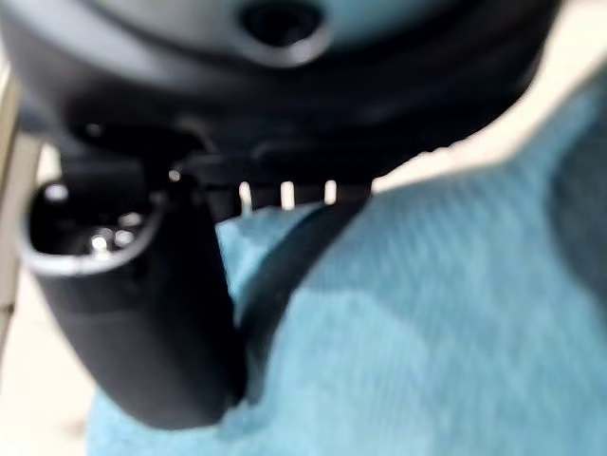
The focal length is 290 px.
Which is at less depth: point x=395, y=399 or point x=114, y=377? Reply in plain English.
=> Point x=395, y=399, it seems.
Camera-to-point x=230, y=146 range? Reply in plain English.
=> 6.1 cm.
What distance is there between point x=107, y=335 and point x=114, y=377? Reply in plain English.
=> It's about 1.8 cm.
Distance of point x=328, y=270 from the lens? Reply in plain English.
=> It's roughly 7.2 cm from the lens.
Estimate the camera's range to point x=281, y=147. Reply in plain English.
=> I'd say 6.2 cm.
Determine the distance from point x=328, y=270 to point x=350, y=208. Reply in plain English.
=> Roughly 1.8 cm.
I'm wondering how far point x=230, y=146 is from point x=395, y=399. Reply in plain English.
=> It comes to 5.7 cm.
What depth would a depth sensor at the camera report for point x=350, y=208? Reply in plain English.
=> 7.6 cm.
